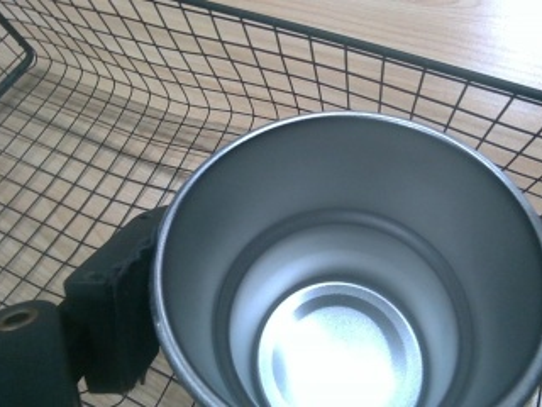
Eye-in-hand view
How distant is point (304,294) from the steel cup located at (348,280)?
Answer:
0.6 in
How distant is point (502,26) from point (119,307)?
Options: 30.7 in | 5.8 in | 10.1 in | 17.6 in
Answer:
10.1 in
How distant is point (9,207) from point (502,75)?
Options: 10.9 in | 5.2 in
Answer:
10.9 in
How distant is point (146,105) from point (34,68)?
Options: 7.2 in | 2.5 in | 3.6 in | 5.0 in
Answer:
3.6 in
quick q: point (502,75) under 3.7 in from the cam?
Options: No | Yes
Answer:
No
What's farther from the viewpoint: the steel cup located at (348,280) or point (34,68)?
Options: point (34,68) | the steel cup located at (348,280)
Answer:
point (34,68)
